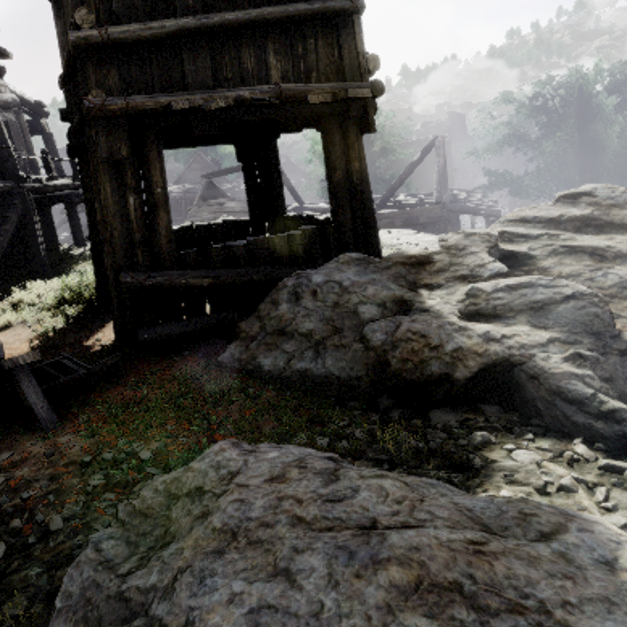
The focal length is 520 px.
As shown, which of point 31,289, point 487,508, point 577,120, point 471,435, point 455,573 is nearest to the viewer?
point 455,573

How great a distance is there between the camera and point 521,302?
4.61 meters

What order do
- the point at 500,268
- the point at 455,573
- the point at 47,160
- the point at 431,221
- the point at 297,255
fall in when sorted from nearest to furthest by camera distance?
1. the point at 455,573
2. the point at 500,268
3. the point at 297,255
4. the point at 47,160
5. the point at 431,221

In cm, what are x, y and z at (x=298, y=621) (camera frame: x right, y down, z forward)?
(-5, 92, 159)

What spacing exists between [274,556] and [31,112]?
63.6 feet

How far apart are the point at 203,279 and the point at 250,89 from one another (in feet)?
7.80

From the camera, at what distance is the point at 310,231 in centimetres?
702

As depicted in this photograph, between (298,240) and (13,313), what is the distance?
216 inches

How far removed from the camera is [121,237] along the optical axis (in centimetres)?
592

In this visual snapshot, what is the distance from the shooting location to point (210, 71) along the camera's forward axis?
5972mm

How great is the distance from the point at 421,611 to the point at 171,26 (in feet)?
19.7

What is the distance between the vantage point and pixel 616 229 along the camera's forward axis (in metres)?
5.53

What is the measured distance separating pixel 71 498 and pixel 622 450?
11.8 ft

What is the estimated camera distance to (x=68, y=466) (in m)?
3.79

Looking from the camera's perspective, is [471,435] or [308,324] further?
[308,324]

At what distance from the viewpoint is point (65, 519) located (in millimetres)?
3189

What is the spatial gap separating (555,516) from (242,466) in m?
1.22

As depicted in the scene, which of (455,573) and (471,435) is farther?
(471,435)

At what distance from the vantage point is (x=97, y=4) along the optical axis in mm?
5288

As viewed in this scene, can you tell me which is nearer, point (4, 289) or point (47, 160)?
point (4, 289)

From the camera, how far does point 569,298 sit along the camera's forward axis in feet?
14.6

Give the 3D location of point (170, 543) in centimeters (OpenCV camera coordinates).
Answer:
(-60, 94, 211)

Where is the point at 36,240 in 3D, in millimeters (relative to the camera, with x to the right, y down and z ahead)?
(-6580, -1720, 11457)
